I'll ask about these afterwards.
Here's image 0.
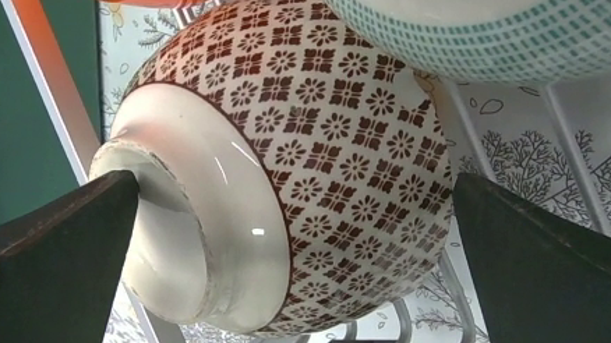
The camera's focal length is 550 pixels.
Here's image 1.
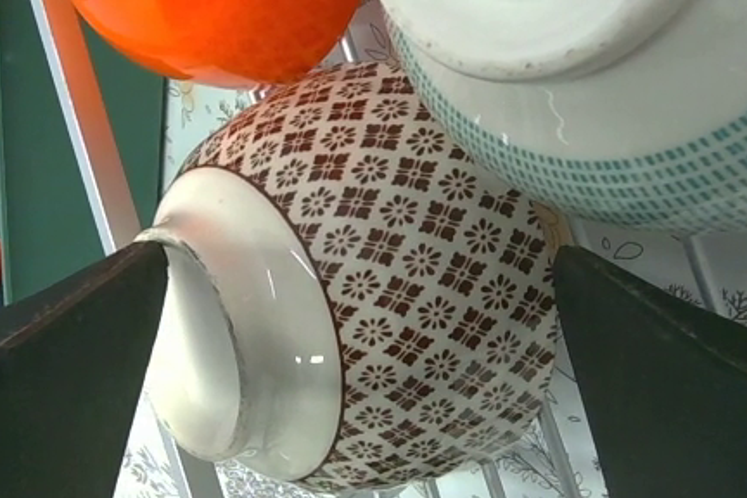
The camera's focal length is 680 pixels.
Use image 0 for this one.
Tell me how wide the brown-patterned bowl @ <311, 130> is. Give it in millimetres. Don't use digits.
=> eighty millimetres
